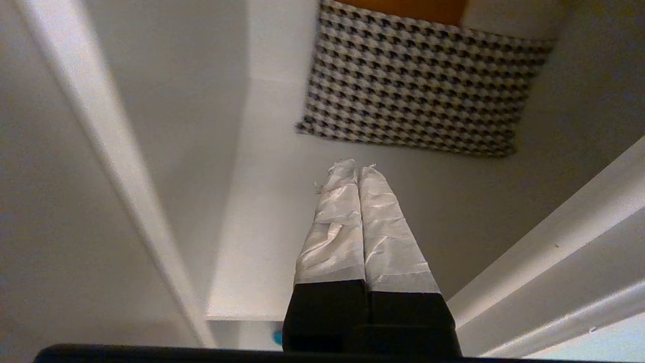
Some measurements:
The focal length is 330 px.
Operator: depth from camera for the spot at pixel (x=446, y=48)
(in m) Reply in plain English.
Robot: As far as I can tell, the spot at pixel (x=446, y=48) is 0.563 metres from the camera.
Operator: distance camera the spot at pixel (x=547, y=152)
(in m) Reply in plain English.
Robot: The picture puts the spot at pixel (x=547, y=152) at a depth of 0.702 metres.
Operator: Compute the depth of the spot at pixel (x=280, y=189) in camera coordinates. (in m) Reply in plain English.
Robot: Relative to the camera, the spot at pixel (x=280, y=189) sits at a depth of 0.532 metres.
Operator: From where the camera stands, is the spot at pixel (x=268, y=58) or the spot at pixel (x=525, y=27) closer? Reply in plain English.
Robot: Weighing the spot at pixel (x=268, y=58) against the spot at pixel (x=525, y=27) for camera distance, the nearer is the spot at pixel (x=525, y=27).
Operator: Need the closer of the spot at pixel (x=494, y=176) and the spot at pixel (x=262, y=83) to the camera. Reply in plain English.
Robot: Checking the spot at pixel (x=494, y=176) against the spot at pixel (x=262, y=83), the one with less depth is the spot at pixel (x=494, y=176).
